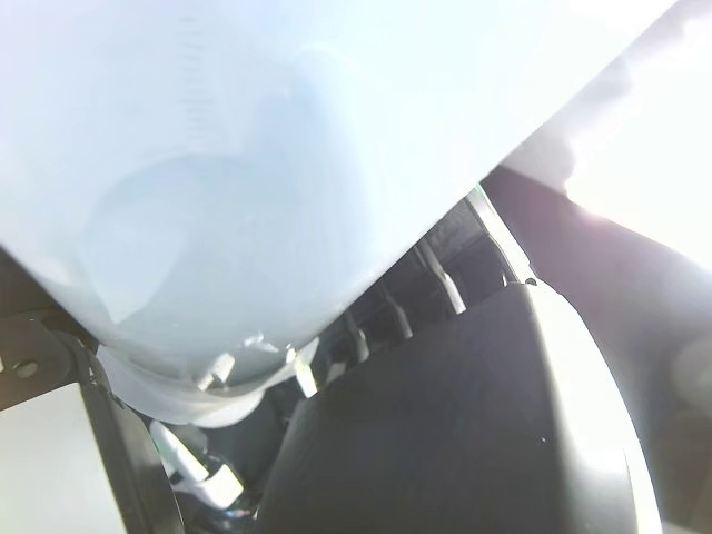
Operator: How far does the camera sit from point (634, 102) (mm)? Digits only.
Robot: 324
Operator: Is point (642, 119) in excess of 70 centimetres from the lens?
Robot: Nope
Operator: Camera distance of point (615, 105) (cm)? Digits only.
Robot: 33.3
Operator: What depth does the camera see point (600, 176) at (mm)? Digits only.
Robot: 397
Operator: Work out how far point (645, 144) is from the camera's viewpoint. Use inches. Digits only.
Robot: 13.7
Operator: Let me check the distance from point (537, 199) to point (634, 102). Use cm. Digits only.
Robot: 14.7
